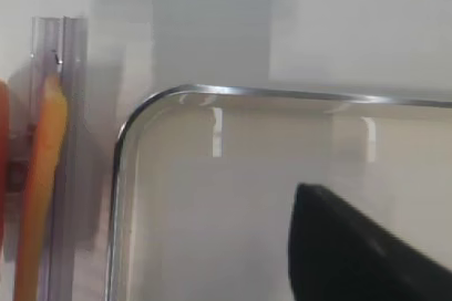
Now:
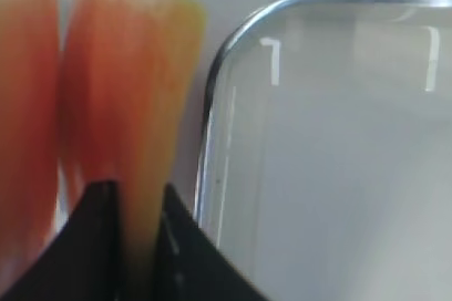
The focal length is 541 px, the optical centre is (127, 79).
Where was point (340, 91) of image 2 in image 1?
[216, 159]
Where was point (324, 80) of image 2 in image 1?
[203, 151]
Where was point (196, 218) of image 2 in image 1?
[112, 262]
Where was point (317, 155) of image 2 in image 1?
[203, 209]
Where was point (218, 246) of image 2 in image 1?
[131, 286]
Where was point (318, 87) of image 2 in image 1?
[200, 157]
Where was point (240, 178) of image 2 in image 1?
[146, 229]
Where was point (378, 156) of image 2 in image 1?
[247, 209]
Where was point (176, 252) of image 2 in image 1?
on the gripper
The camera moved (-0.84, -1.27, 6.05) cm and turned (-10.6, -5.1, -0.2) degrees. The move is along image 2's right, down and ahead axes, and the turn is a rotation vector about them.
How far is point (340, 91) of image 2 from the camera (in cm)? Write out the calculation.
Match in image 1: (216, 159)
Lens distortion: small
With the camera's turn undone = (216, 159) rotated by (10.6, 5.1, 0.2) degrees = (265, 59)
Shift in x = 265 - 340 = -75 px
Pixels from centre = 265 - 127 = 138 px
Depth = (focal length * move right - pixels from centre * move ahead) / shift = (541 * (-0.84) - 138 * 6.05) / (-75) = (-454.44 - 834.9) / (-75) = -1289.34 / (-75) = 17.2 cm
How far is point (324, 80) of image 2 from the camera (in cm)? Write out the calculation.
Match in image 1: (203, 151)
Lens distortion: small
With the camera's turn undone = (203, 151) rotated by (10.6, 5.1, 0.2) degrees = (252, 51)
Shift in x = 252 - 324 = -72 px
Pixels from centre = 252 - 127 = 125 px
Depth = (focal length * move right - pixels from centre * move ahead) / shift = (541 * (-0.84) - 125 * 6.05) / (-72) = (-454.44 - 756.25) / (-72) = -1210.69 / (-72) = 16.8 cm
